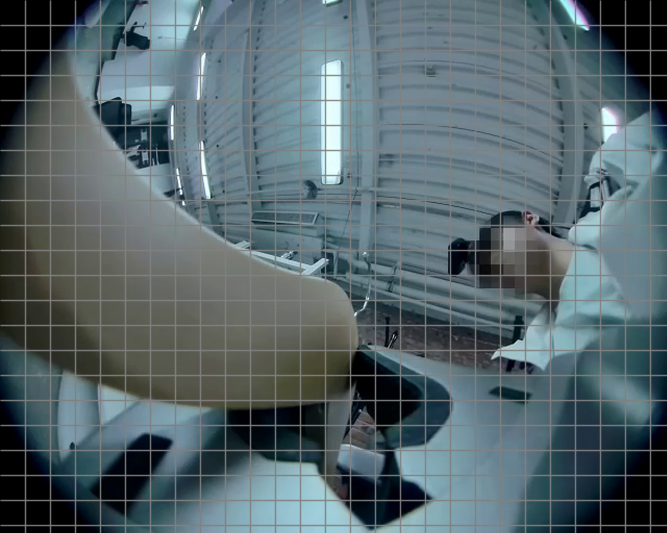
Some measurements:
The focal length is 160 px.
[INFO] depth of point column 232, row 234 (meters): 3.34
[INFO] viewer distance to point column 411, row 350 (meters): 1.17
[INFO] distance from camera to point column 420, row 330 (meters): 1.35
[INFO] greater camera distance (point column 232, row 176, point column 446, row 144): point column 232, row 176
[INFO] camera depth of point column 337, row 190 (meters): 1.80
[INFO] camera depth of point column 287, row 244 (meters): 2.10
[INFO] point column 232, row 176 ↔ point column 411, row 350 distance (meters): 3.95
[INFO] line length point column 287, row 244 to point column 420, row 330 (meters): 1.91
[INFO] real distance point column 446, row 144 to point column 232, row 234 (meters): 4.18
